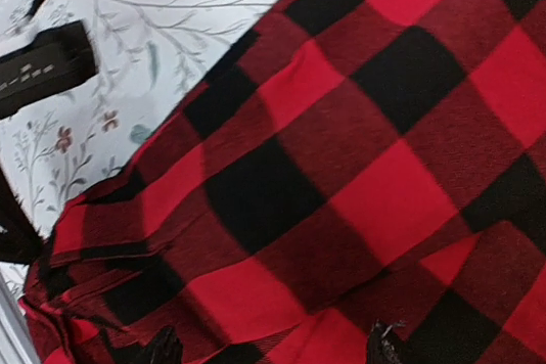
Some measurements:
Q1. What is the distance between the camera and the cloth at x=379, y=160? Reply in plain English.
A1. The range from the camera to the cloth is 13.0 cm.

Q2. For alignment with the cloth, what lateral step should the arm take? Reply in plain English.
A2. The arm's lateral step to align the jaws with the cloth is 4.2 cm right.

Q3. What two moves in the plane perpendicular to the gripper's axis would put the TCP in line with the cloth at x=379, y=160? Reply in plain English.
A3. In gripper coordinates, pointing the fingers straight at the cloth at x=379, y=160 calls for a shift of 4.2 cm right and 3.3 cm up.

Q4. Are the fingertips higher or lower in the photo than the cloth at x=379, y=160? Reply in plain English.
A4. The fingertips are lower in the photo.

